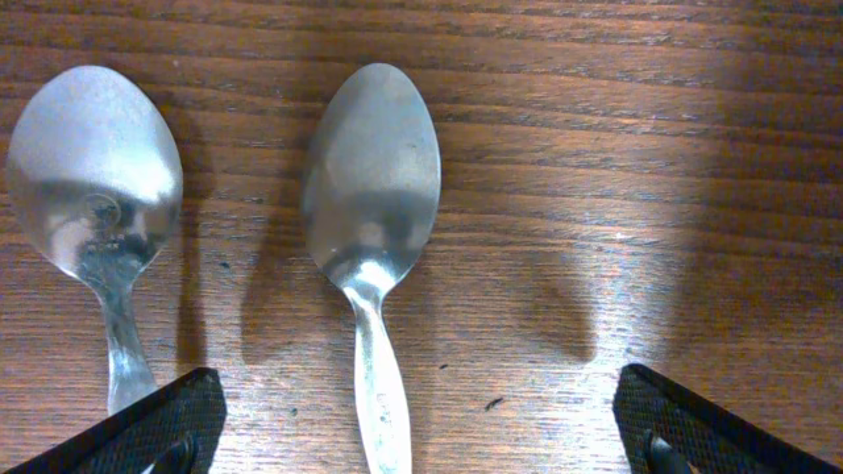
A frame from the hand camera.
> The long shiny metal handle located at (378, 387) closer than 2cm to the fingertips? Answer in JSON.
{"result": true}
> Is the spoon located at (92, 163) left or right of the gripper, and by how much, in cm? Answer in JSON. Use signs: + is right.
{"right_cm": -6.1}
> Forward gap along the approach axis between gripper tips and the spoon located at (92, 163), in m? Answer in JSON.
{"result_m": 0.007}
